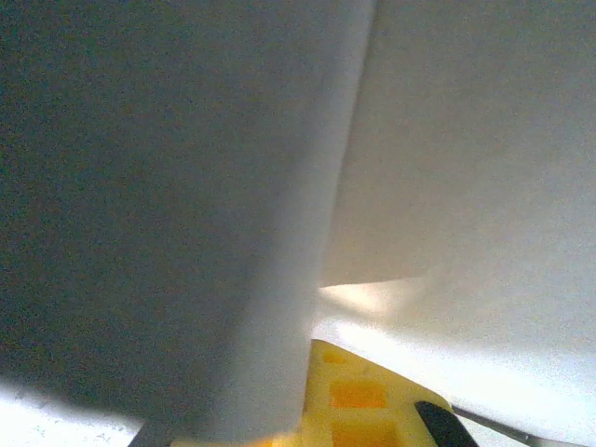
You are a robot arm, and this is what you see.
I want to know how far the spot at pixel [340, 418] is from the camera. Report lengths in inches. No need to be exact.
The camera is 2 in from the spot at pixel [340, 418].

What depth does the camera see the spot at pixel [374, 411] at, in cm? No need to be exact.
That's 6 cm.

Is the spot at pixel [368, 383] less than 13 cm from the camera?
yes

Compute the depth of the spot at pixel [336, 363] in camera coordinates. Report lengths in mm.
Its depth is about 79 mm.

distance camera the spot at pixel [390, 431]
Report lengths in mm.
59 mm or so.

